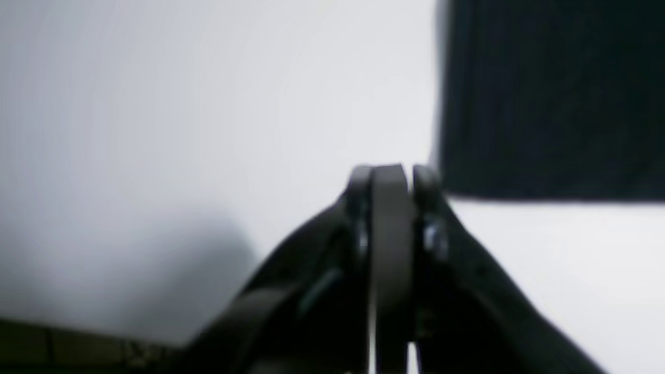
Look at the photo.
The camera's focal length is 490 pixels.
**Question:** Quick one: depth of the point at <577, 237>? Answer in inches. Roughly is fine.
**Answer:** 7 inches

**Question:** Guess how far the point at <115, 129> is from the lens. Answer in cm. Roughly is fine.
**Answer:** 28 centimetres

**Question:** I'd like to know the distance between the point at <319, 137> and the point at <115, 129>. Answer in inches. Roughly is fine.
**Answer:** 5 inches

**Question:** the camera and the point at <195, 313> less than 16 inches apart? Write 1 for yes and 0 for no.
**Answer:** 1

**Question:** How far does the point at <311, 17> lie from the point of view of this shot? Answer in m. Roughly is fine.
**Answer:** 0.27 metres

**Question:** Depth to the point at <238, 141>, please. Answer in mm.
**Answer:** 256 millimetres

